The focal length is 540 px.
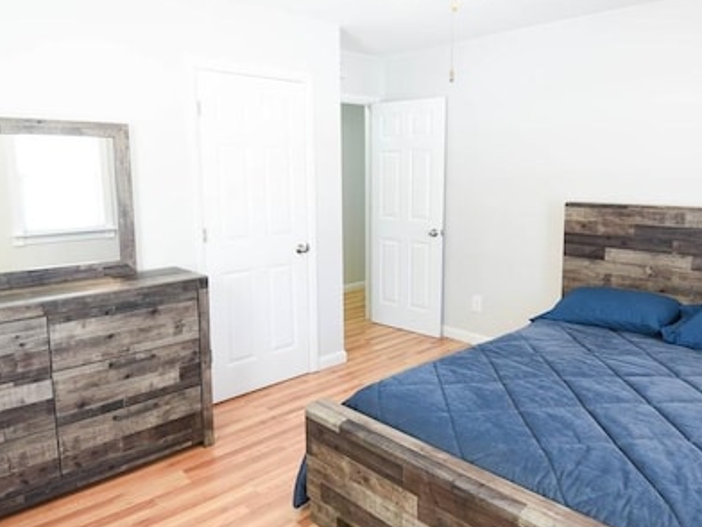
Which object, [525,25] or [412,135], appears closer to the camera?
[525,25]

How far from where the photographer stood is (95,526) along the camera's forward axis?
2284 mm

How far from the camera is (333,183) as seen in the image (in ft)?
12.4

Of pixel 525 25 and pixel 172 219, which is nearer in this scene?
pixel 172 219

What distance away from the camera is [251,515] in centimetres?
234

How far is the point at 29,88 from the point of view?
2.52m

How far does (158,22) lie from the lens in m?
2.86

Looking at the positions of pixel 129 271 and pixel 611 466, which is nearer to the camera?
pixel 611 466

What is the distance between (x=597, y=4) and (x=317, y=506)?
3132 mm

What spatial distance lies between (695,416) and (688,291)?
142 cm

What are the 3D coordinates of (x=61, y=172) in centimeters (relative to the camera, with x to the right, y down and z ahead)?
(-141, -45, 263)

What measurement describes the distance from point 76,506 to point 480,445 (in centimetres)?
180

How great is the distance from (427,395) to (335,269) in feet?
6.14

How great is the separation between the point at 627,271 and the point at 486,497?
2232mm

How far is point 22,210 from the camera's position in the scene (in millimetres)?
2548

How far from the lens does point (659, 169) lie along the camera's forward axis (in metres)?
3.20

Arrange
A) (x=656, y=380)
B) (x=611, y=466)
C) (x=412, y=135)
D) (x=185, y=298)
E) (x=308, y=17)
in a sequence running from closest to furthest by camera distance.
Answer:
(x=611, y=466), (x=656, y=380), (x=185, y=298), (x=308, y=17), (x=412, y=135)

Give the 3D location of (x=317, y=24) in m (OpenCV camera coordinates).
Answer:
(-0.21, -1.57, 3.47)

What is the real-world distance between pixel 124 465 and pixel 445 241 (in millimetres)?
2841

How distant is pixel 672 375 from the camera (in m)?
2.28

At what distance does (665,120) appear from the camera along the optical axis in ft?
10.3

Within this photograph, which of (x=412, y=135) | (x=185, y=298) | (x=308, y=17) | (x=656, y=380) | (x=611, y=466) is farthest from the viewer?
(x=412, y=135)

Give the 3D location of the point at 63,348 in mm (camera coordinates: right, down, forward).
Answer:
(-1245, 365, 2370)
